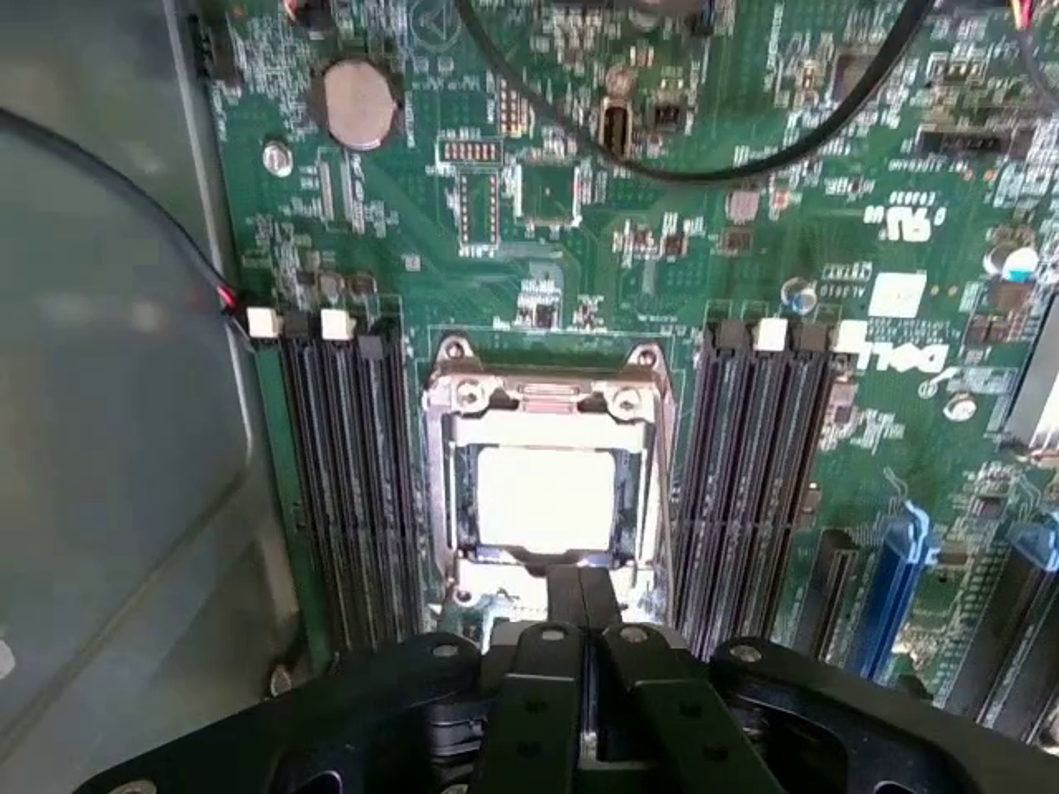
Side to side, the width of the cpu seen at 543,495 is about 4.3 cm.
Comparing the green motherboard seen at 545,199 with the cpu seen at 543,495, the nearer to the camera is the green motherboard.
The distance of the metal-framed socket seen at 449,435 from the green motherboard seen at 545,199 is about 7.6 cm.
